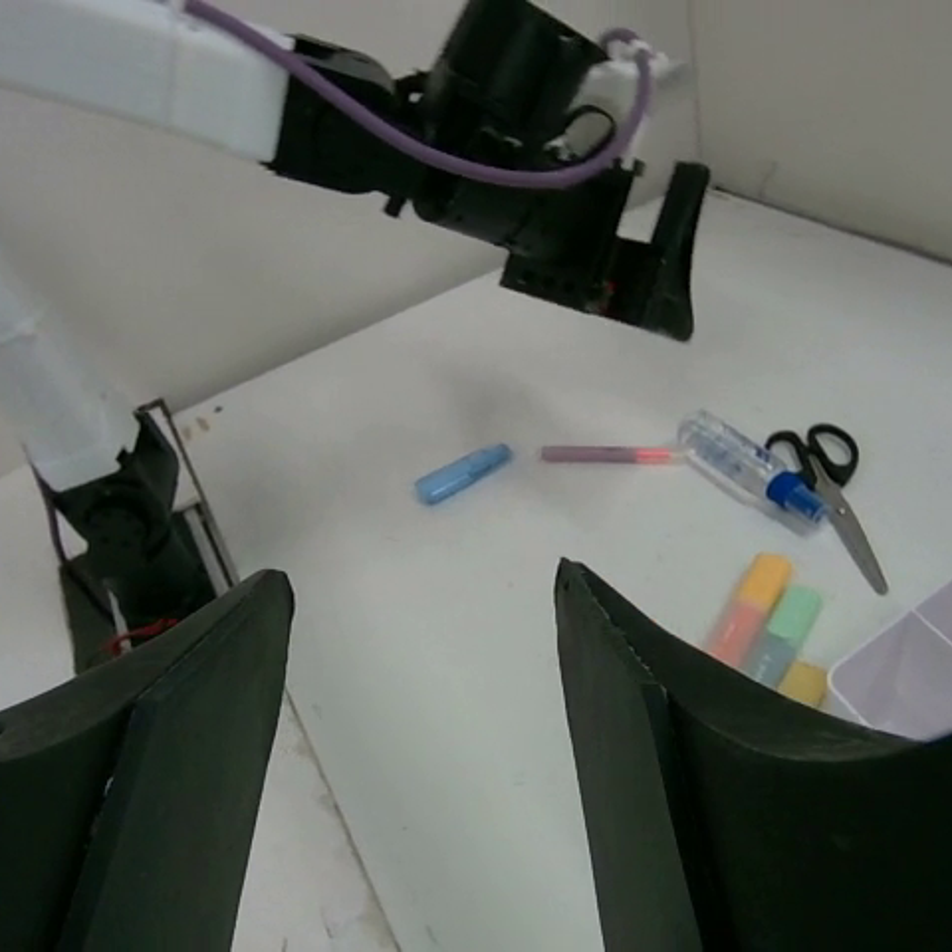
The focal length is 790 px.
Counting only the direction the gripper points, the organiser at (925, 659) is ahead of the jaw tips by 3.4 in.
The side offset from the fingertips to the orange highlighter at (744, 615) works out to 7.2 in to the right.
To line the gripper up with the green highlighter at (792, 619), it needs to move 8.2 in to the right.
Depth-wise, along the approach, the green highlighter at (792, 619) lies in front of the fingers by 6.0 in.
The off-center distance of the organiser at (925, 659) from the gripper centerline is 9.0 in to the right.
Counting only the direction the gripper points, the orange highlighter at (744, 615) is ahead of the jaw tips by 6.2 in.
